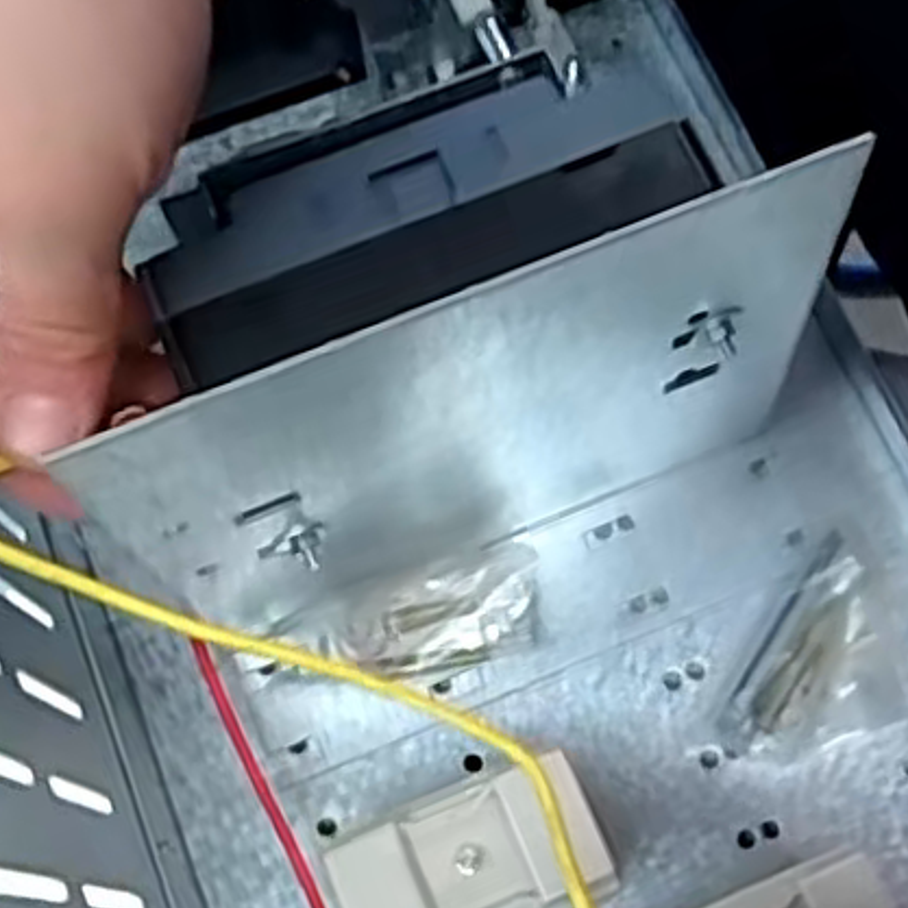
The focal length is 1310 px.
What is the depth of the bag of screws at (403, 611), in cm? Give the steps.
Opposite edges: (274, 636), (535, 550)
True size ≈ 7.7 cm
Apparent size = √((535 − 274)² + (636 − 550)²) = 275 px
Depth = focal length × true size / apparent size = 1310 × 7.7 / 275 = 36.7 cm
